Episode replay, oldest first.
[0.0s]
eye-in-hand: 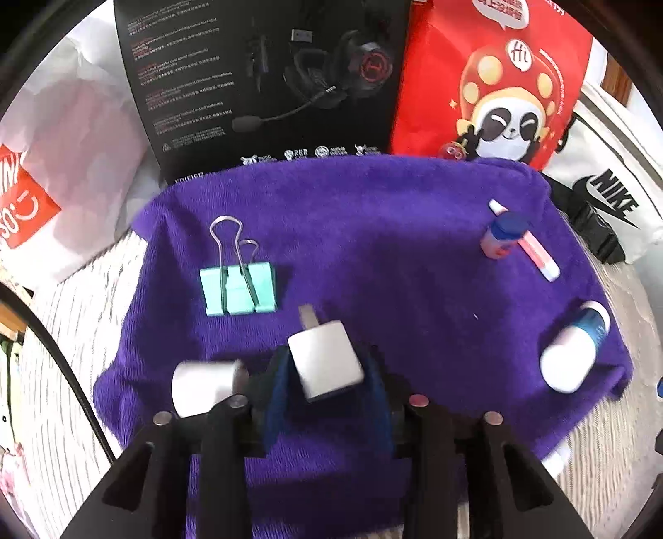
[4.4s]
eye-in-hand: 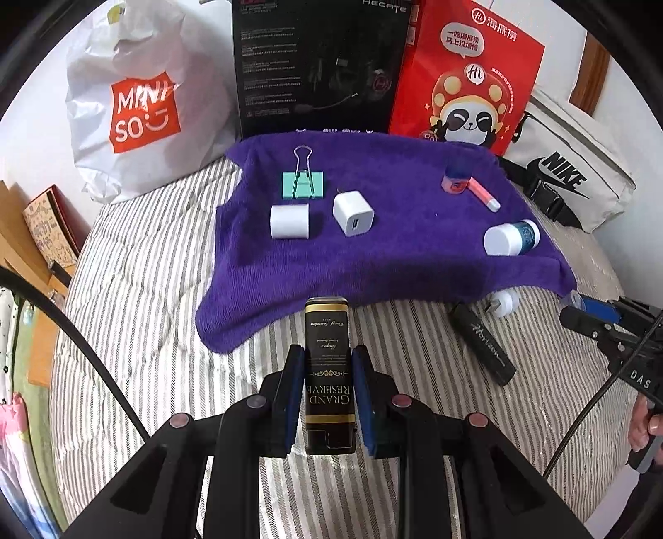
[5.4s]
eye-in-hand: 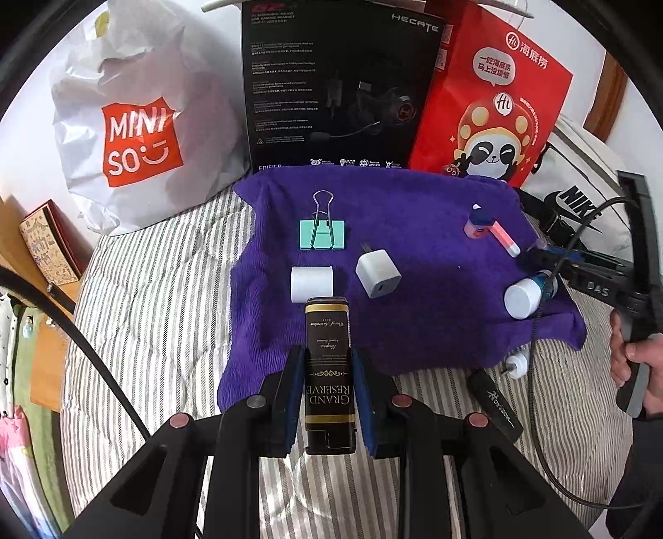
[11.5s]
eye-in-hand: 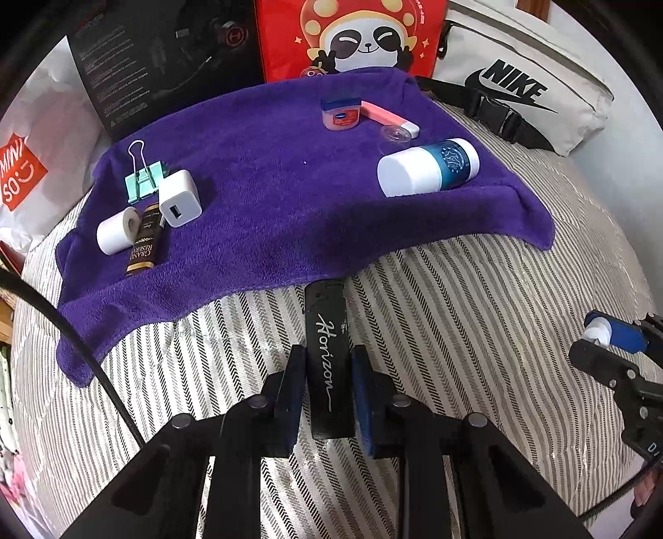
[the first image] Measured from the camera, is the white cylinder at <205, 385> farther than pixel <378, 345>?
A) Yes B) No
B
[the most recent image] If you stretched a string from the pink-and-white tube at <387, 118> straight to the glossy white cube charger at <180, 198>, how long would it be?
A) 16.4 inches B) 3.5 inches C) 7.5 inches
C
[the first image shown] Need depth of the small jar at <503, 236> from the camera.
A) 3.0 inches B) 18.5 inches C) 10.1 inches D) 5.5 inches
D
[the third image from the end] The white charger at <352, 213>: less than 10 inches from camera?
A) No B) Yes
B
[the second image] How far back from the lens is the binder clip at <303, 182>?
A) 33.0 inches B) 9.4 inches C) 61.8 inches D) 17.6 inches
B
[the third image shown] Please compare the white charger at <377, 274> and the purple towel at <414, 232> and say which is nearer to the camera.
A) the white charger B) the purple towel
A
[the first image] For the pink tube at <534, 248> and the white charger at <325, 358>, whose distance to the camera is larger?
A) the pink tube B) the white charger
A
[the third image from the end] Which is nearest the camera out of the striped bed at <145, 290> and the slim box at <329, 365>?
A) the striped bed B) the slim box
B
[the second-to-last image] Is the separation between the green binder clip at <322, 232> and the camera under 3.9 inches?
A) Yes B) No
B
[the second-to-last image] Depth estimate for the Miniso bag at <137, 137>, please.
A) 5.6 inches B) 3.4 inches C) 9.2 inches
A
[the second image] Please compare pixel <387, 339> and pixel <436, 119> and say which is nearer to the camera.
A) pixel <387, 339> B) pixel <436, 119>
A
